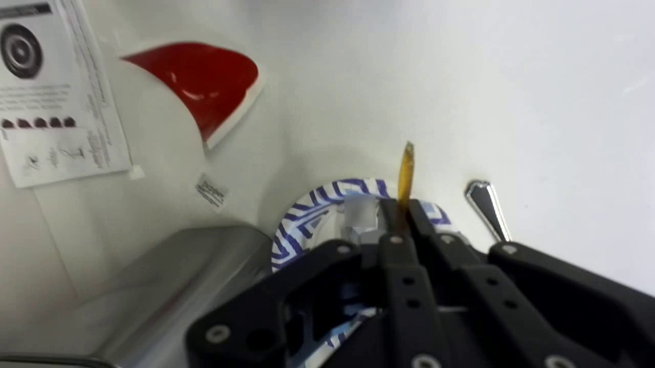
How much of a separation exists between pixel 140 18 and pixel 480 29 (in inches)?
10.05

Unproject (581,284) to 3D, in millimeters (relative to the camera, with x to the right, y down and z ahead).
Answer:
(69, 27, 103)

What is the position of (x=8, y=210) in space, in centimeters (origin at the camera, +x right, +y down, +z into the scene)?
(-30.6, 2.4, 35.7)

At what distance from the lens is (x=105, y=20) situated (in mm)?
303

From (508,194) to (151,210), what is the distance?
30.4 cm

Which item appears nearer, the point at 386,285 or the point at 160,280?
the point at 386,285

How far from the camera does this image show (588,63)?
0.237m

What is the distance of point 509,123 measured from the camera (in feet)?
0.846

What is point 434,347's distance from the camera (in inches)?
2.86

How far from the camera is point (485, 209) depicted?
0.912 ft

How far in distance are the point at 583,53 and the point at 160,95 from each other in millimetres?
308

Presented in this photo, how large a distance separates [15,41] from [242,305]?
363mm

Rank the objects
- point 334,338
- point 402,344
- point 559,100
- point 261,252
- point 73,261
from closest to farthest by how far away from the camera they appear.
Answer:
point 402,344
point 334,338
point 559,100
point 261,252
point 73,261

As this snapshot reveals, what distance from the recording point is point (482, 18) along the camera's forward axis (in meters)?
0.243

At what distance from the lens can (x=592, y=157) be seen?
252 mm

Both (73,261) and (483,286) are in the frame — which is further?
(73,261)

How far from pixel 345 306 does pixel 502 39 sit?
210 mm

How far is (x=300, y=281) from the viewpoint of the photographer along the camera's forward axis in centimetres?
10.3

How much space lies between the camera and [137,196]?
34.6 centimetres

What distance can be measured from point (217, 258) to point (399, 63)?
0.195 metres

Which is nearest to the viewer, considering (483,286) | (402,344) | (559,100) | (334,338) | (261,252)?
(402,344)

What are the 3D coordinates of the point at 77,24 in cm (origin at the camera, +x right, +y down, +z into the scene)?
(-20.6, -13.1, 30.7)

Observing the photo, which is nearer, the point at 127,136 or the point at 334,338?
the point at 334,338
